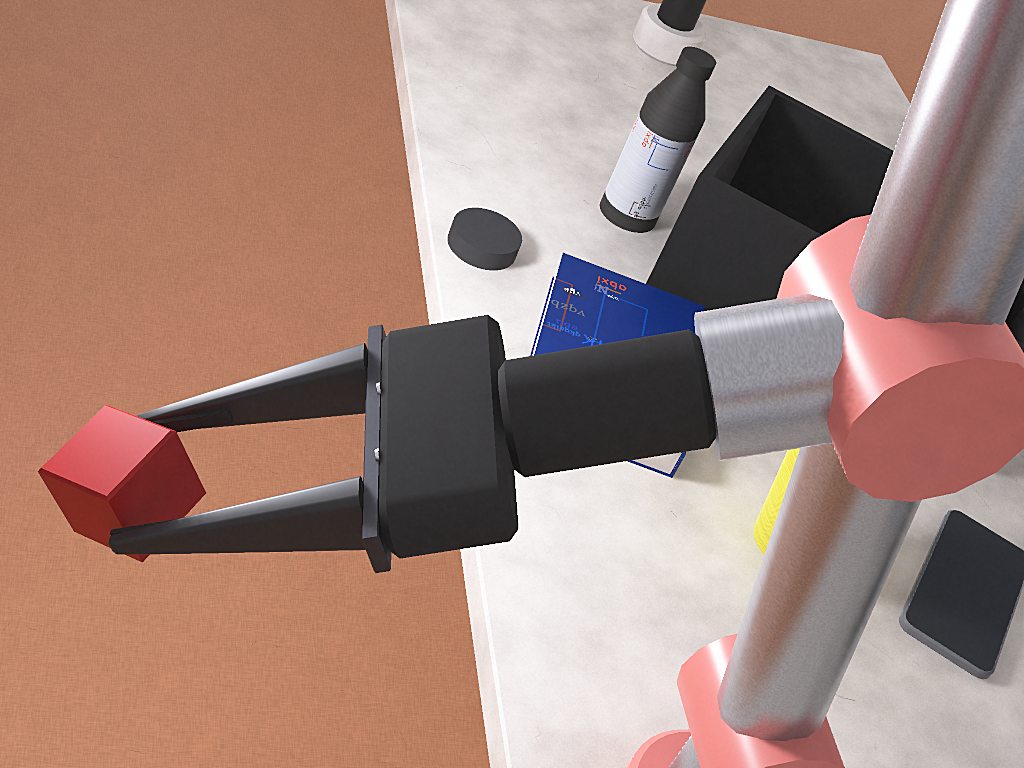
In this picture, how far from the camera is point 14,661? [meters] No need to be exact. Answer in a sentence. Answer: From where the picture was taken, point 14,661 is about 1.44 meters away.
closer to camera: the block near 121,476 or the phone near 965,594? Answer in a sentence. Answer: Of the phone near 965,594 and the block near 121,476, the one nearer the lens is the block.
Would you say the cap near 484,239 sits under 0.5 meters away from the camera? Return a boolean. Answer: false
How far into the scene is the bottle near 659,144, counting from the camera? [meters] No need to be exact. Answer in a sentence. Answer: Looking through the camera, the bottle near 659,144 is about 1.16 meters away.
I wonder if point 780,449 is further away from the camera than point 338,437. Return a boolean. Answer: false
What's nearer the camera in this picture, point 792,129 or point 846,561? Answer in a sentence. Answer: Between point 846,561 and point 792,129, the nearer to the camera turns out to be point 846,561.
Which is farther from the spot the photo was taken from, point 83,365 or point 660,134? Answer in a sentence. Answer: Ranking point 83,365 and point 660,134 by depth, the farther comes out as point 83,365.
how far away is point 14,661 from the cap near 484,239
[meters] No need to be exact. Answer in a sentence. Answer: Taking depth into account, the cap near 484,239 and point 14,661 are 0.71 meters apart.
